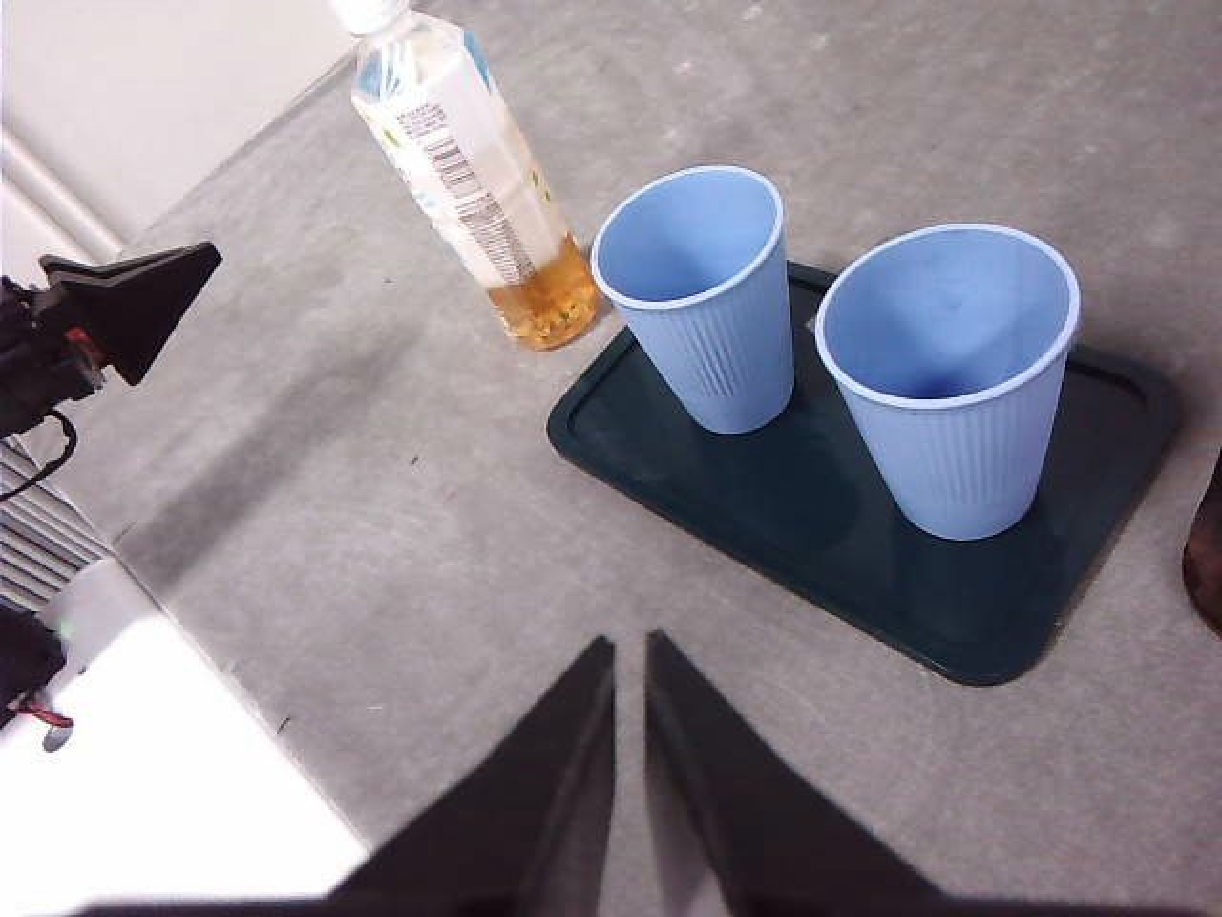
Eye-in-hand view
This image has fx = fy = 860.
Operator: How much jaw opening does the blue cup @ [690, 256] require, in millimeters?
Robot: 76 millimeters
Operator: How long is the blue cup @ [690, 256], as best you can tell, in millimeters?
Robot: 119 millimeters
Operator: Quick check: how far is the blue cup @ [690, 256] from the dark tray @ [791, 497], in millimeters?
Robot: 123 millimeters
